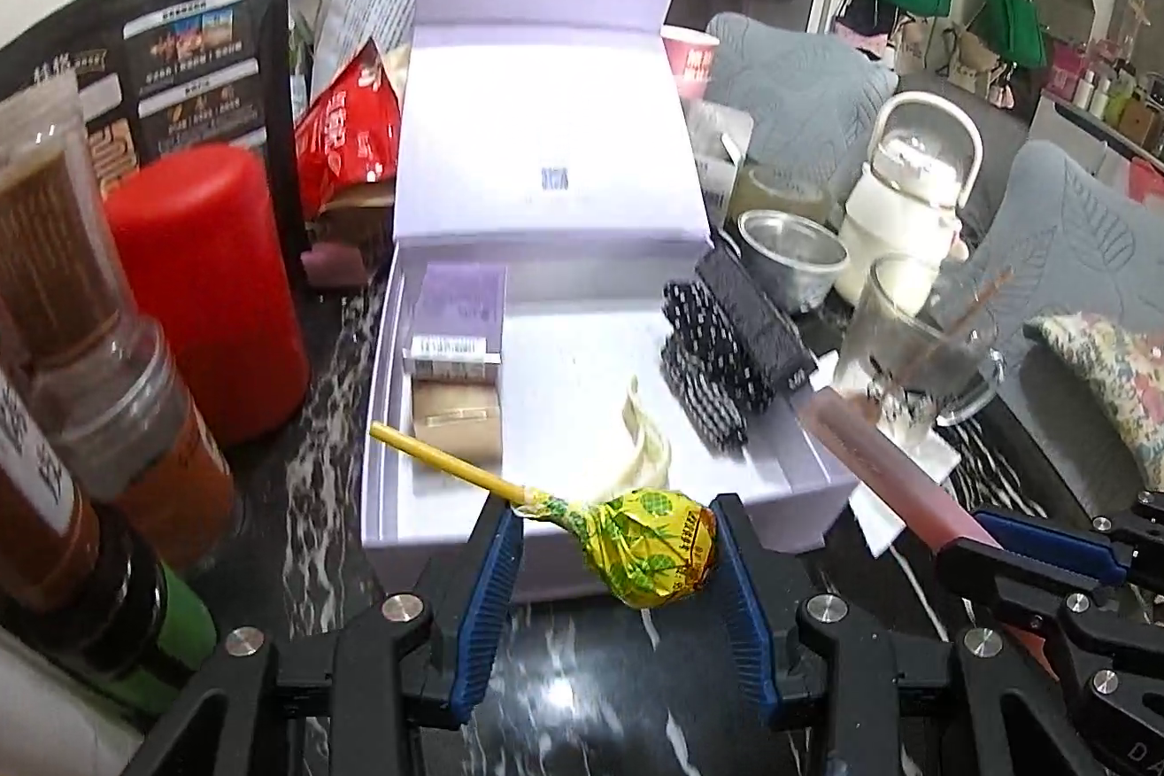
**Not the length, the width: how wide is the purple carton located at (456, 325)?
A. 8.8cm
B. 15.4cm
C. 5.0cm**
C.

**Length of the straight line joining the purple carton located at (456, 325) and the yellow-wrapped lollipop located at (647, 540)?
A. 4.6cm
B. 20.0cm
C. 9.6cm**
B.

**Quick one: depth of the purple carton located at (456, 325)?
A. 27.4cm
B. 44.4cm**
A.

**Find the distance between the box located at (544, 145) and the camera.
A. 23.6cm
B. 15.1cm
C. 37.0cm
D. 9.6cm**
C.

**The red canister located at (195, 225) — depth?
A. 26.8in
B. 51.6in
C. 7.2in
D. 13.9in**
C.

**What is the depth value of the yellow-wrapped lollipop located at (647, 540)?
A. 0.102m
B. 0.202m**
A.

